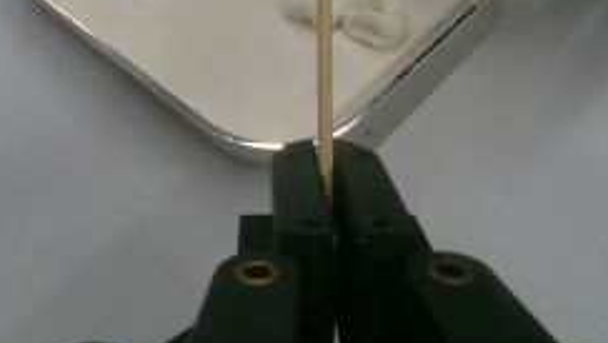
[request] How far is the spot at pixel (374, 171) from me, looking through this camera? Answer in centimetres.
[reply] 9.1 centimetres
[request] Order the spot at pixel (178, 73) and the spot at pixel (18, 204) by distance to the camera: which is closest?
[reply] the spot at pixel (18, 204)
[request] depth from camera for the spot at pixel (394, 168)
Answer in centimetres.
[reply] 16.8 centimetres
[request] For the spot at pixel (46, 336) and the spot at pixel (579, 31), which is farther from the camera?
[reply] the spot at pixel (579, 31)
